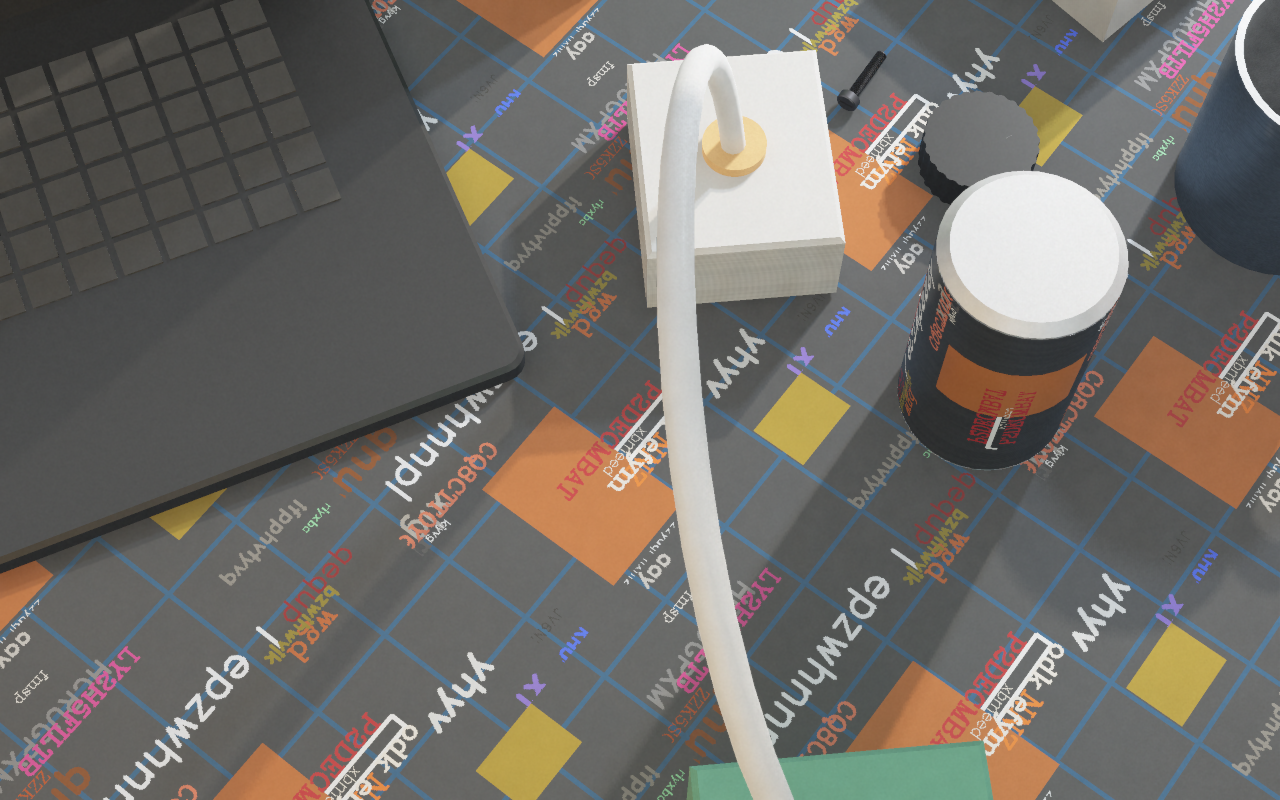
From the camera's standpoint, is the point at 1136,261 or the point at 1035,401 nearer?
the point at 1035,401

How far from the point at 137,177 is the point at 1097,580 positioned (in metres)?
0.418

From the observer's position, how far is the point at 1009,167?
82.1 centimetres

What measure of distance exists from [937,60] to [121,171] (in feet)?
1.143

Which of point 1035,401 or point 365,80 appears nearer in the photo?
point 1035,401

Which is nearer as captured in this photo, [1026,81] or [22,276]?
[22,276]

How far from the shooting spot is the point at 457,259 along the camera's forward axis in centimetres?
81.0

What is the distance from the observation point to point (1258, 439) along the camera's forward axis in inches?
31.08

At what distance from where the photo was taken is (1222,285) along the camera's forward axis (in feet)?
2.685

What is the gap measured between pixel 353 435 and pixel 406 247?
83 mm

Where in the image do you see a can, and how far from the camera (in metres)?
(1009,317), 0.675 metres

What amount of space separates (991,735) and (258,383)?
0.312 metres

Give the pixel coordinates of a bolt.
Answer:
(852,94)

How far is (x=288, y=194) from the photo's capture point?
2.694 ft

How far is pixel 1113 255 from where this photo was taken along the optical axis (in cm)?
68.5

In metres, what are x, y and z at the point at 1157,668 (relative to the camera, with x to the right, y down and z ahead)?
(0.194, 0.100, 0.750)

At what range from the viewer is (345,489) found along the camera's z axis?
0.780 metres

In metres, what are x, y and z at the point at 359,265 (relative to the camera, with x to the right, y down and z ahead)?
(-0.113, -0.054, 0.808)

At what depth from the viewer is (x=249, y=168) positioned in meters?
0.826
